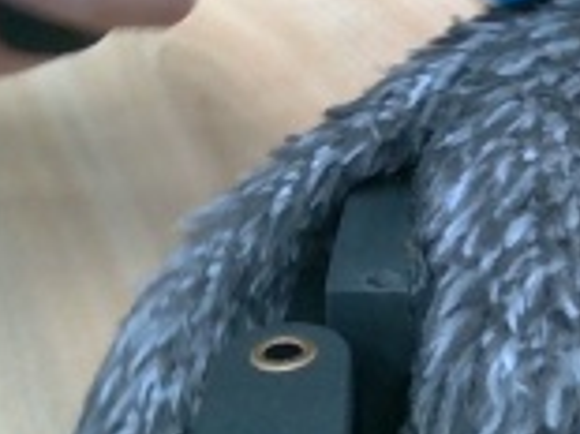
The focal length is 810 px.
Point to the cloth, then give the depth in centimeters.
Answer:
(536, 271), 7.1 centimeters

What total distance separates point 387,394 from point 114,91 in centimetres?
23.6

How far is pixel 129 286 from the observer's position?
0.224 m

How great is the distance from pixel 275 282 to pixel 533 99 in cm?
3.5

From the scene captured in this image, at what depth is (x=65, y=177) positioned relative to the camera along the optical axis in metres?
0.264

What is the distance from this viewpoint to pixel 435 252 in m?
0.078

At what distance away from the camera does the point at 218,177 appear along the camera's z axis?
0.816 ft

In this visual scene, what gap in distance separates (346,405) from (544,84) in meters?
0.041

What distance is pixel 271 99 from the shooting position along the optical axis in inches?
10.68

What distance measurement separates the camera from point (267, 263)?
3.61 inches

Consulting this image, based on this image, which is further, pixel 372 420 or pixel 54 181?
pixel 54 181

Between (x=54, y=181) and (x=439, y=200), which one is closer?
(x=439, y=200)

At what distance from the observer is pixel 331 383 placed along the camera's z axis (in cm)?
6.8

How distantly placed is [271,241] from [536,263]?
0.031 m

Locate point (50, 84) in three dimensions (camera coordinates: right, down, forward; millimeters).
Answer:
(-82, -47, 305)

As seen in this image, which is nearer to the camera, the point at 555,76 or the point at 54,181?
the point at 555,76

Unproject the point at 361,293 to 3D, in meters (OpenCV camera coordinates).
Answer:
(0.007, 0.007, 0.074)

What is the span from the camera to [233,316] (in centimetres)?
9.0
